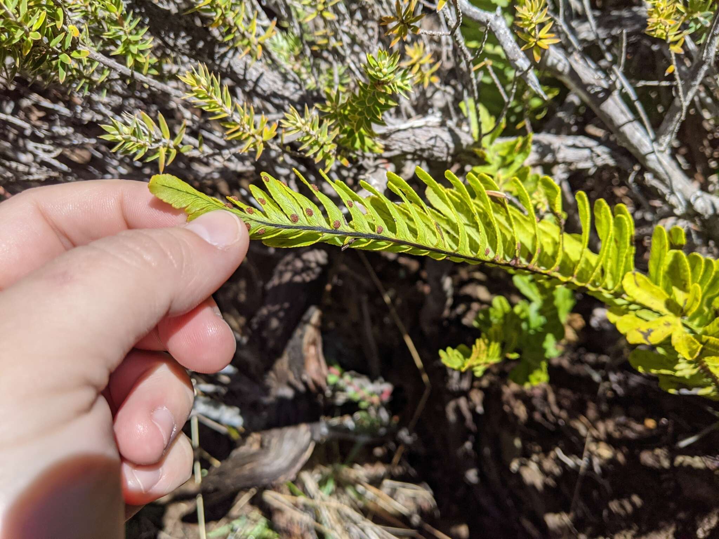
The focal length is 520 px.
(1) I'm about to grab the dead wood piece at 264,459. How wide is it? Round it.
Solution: 2 cm
